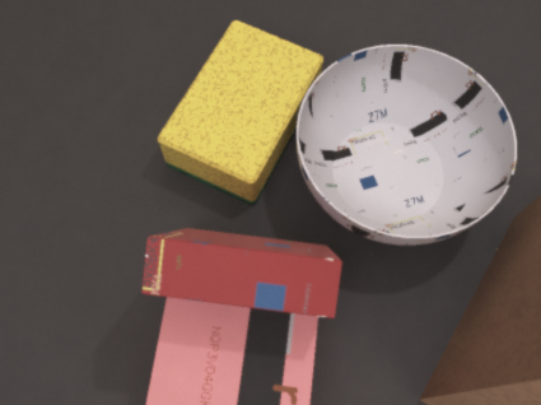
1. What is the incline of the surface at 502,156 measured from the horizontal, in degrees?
approx. 79 deg
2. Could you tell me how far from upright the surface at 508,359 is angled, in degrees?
approx. 0 deg
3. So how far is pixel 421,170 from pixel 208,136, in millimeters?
approx. 132 mm
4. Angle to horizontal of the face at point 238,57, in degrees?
approx. 0 deg
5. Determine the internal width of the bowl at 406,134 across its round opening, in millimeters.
approx. 116 mm
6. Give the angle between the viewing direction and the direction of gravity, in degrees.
approx. 24 deg
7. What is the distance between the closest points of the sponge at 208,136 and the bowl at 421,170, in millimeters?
approx. 6 mm
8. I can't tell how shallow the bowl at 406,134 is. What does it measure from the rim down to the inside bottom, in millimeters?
approx. 43 mm
